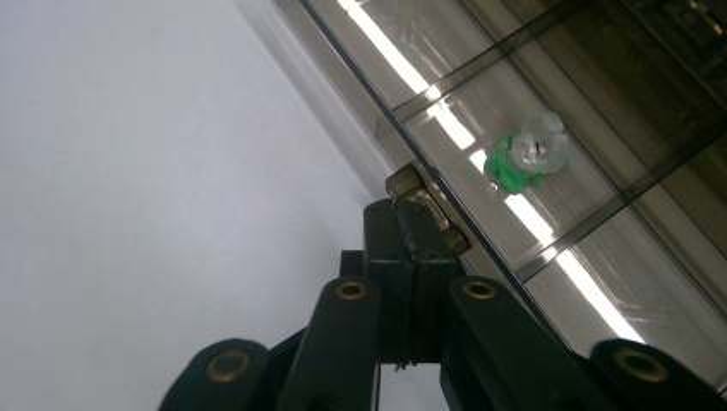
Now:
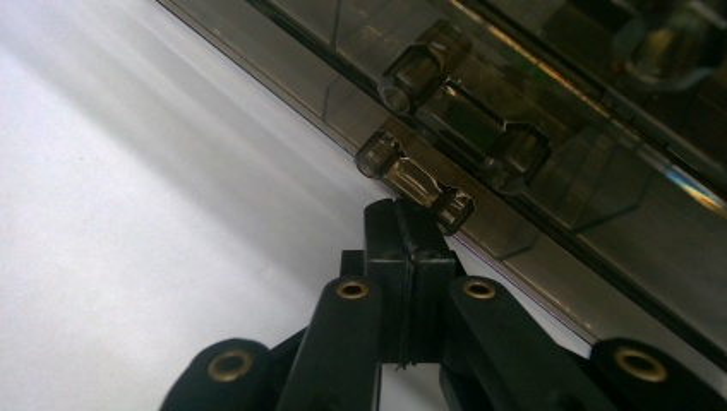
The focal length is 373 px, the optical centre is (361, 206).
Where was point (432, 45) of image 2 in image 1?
moved
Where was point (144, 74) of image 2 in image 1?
out of view
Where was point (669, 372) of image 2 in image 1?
on the gripper
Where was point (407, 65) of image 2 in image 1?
moved
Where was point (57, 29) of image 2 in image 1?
out of view
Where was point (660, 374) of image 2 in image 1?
on the gripper
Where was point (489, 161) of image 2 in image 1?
moved
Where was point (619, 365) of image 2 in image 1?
on the gripper
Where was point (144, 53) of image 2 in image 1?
out of view
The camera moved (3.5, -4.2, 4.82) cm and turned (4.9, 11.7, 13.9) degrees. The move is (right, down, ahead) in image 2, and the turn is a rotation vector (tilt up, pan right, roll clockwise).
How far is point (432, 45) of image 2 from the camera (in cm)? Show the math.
Same point in image 1: it moved, so can't triangulate
Depth by eye ≈ 7.1 cm
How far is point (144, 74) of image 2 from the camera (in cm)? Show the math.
Same point in image 1: out of view, so can't triangulate
Depth by eye ≈ 12.1 cm
